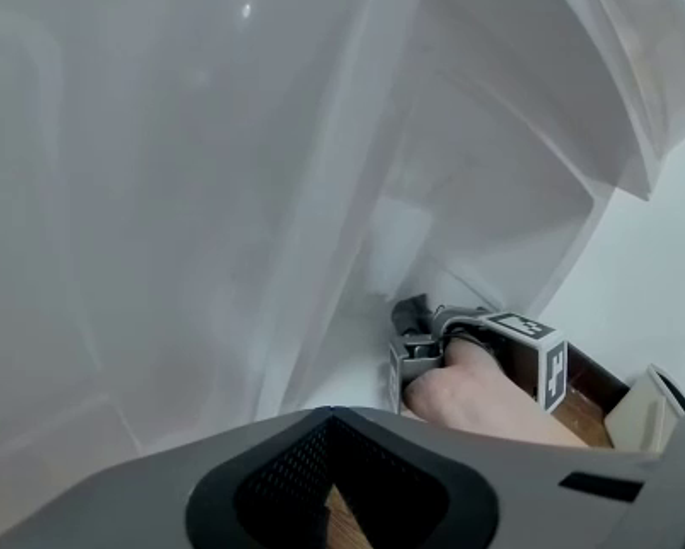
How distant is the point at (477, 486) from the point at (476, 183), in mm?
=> About 320 mm
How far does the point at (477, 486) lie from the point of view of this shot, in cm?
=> About 4.8 cm
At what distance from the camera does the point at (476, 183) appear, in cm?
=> About 28.8 cm
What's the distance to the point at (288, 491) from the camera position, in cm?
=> About 7.0 cm
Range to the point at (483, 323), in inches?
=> About 8.1 in
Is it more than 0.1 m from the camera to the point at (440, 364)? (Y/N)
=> Y
